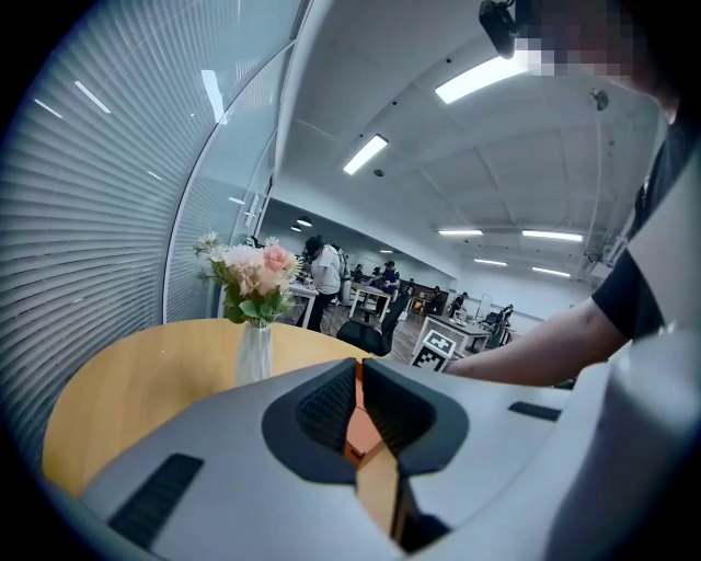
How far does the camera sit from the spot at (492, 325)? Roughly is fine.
about 3.4 m
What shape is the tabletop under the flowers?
The tabletop has a rounded shape.
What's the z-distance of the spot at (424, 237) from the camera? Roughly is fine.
about 5.5 m
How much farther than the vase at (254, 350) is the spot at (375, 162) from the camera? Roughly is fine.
about 3.2 m
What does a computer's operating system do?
It manages the computer's hardware and lets other programs run on it.
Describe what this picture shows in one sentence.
A fisheye view over a gripper shows a vase of flowers on a wooden table beside a wall with blinds, with a person's arm on the right and people working at desks in a large office behind.
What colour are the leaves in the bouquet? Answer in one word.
Green
